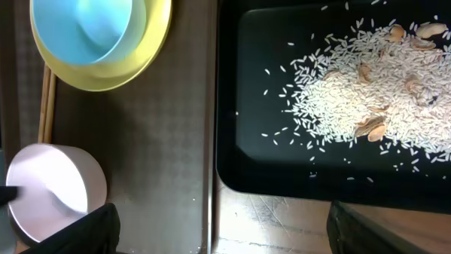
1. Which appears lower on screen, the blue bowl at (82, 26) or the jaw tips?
In the photo, the jaw tips appear lower than the blue bowl at (82, 26).
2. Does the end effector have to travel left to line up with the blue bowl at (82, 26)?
Yes
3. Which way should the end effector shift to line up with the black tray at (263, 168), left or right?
Right!
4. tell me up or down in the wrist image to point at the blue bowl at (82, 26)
Go up to aim at the blue bowl at (82, 26).
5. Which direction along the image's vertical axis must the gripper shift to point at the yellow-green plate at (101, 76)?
Direction: up.
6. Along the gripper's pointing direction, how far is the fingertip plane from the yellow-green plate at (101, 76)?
22.2 centimeters in the pointing direction.
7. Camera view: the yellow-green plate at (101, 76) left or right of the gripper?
For the yellow-green plate at (101, 76), it's left.
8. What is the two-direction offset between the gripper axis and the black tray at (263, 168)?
Aligning the claw with the black tray at (263, 168) in the tool frame takes 4.6 centimeters to the right and 6.7 centimeters down.
